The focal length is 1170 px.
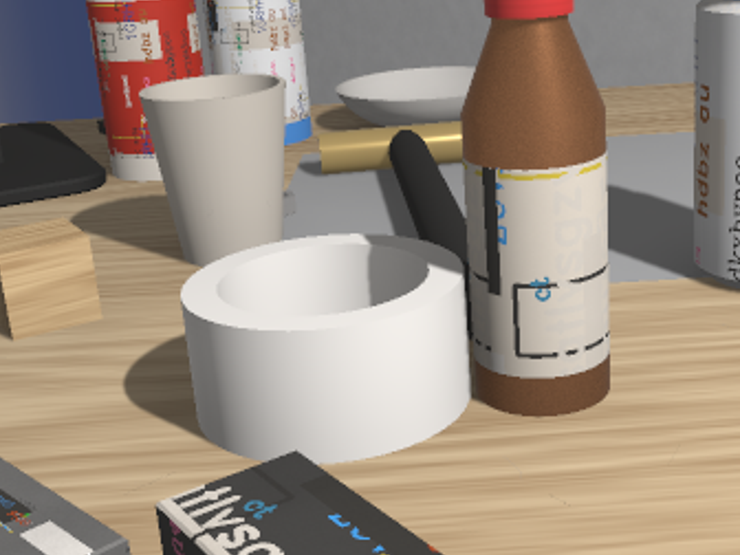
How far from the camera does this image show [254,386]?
1.278 feet

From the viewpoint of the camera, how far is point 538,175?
38.1 centimetres

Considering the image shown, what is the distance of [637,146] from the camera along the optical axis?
767mm

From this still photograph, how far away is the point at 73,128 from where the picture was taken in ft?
3.148

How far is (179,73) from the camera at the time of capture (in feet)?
2.502

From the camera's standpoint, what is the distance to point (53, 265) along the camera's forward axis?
1.720 feet

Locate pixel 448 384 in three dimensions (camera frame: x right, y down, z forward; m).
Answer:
(0.027, 0.037, 0.407)

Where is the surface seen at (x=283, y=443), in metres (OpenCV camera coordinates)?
(-0.028, 0.055, 0.393)

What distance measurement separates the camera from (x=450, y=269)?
421 mm

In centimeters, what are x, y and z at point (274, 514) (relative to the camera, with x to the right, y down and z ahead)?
(-2.2, 5.4, 27.4)

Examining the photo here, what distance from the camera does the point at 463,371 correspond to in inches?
16.43

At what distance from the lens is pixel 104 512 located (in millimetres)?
377
